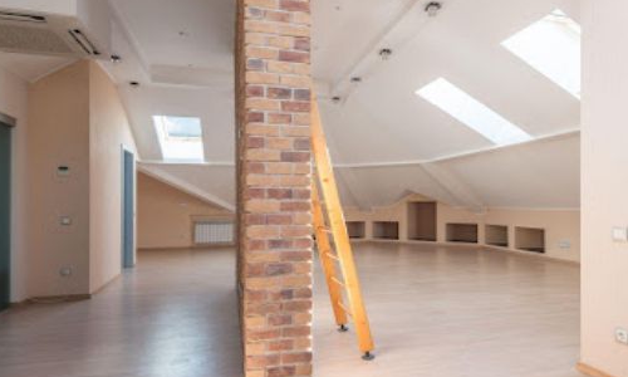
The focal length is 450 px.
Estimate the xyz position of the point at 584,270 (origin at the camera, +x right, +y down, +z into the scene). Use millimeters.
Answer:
(1844, 559, 2847)

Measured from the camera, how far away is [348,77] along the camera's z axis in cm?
691

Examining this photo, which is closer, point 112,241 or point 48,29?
point 48,29

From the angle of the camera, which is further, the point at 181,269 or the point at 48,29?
the point at 181,269

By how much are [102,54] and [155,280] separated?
3578 mm

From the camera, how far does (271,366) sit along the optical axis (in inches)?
99.4

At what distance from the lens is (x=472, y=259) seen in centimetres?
871

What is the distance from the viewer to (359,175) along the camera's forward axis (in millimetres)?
11359

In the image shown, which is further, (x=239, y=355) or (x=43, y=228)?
(x=43, y=228)

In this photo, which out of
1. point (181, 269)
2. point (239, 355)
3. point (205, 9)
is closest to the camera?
point (239, 355)

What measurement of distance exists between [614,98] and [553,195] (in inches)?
223

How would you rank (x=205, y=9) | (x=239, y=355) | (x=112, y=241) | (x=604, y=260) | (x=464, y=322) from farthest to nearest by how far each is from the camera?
(x=112, y=241) > (x=205, y=9) > (x=464, y=322) > (x=239, y=355) > (x=604, y=260)

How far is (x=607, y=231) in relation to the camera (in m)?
2.66

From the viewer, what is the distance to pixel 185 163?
10.3 m

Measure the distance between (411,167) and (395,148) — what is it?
795mm

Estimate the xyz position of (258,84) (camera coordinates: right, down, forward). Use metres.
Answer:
(-0.30, -0.57, 2.57)

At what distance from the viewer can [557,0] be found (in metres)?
3.75

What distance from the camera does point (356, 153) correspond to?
10298mm

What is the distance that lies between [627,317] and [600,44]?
1.71 m

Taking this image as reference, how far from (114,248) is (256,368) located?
17.2 ft

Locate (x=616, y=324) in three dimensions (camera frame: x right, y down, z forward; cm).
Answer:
(188, 85, 257)

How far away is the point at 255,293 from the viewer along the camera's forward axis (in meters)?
2.51

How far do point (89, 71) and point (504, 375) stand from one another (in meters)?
5.57
